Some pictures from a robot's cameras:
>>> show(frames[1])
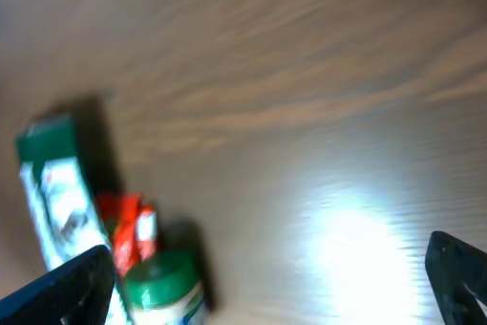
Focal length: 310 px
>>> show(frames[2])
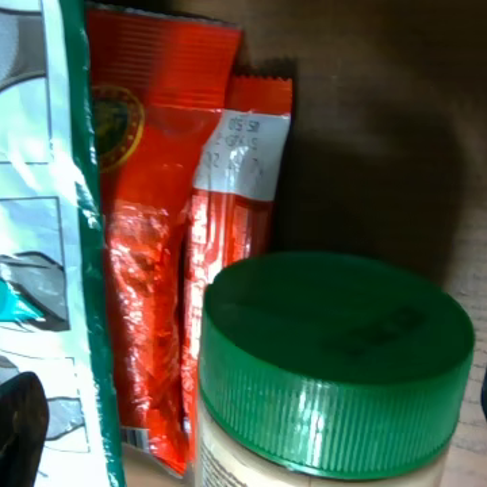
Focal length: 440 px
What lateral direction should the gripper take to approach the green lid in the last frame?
right
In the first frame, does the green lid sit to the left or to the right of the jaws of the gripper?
left
